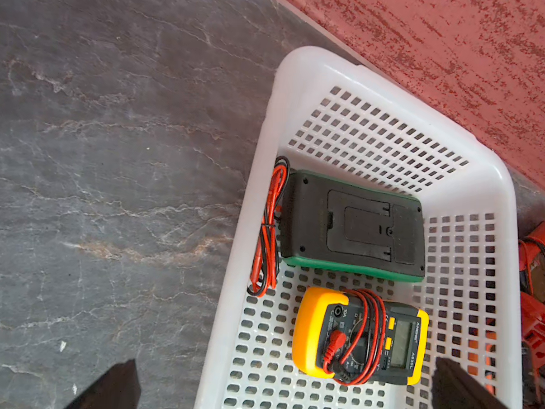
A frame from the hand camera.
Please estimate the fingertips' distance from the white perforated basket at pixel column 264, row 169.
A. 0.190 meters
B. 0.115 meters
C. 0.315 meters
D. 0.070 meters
B. 0.115 meters

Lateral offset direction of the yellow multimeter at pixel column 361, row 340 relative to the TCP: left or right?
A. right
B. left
A. right

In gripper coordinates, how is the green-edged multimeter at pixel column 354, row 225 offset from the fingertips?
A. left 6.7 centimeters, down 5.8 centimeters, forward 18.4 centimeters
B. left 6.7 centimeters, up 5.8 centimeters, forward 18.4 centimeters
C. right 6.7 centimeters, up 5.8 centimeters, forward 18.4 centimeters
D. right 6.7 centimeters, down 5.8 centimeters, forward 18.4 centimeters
D. right 6.7 centimeters, down 5.8 centimeters, forward 18.4 centimeters

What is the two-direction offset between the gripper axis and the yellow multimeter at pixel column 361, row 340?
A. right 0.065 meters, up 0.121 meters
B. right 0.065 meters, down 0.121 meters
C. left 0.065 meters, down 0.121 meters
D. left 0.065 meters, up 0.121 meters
B. right 0.065 meters, down 0.121 meters

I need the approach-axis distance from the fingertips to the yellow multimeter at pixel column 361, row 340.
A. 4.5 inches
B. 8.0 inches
A. 4.5 inches

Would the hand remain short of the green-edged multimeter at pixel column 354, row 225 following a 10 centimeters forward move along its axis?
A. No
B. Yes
B. Yes

